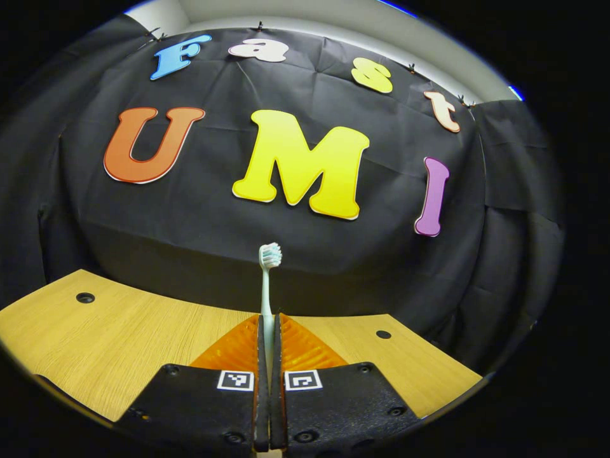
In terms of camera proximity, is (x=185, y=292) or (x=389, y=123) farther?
(x=389, y=123)

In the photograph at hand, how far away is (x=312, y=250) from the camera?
0.50m

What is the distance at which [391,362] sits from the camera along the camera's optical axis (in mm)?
333

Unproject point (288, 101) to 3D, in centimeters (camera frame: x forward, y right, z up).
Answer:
(46.7, -2.7, 40.7)

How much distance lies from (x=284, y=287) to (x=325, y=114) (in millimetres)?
548

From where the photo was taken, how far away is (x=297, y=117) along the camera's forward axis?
47.2cm

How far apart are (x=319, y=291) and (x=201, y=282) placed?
1.011ft

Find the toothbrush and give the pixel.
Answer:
[267,280]

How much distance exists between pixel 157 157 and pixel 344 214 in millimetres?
510

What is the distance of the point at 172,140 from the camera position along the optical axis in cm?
38.9

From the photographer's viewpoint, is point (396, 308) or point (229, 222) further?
point (396, 308)

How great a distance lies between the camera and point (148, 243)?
0.38 metres

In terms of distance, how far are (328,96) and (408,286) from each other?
0.73 m

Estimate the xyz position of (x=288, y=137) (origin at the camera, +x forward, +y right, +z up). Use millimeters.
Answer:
(466, -34, 261)

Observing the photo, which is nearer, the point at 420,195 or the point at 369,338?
the point at 369,338

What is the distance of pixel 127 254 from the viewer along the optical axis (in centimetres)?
36.3

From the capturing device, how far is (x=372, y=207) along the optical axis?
21.91 inches

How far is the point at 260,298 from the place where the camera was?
1.555 ft
